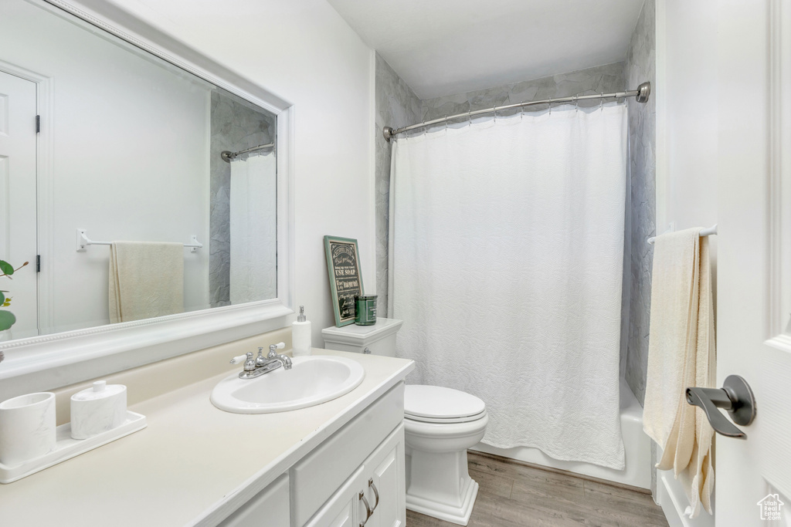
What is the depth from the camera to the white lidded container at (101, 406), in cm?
73.2
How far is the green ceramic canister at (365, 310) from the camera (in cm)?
174.2
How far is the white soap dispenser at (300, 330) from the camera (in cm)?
133.4
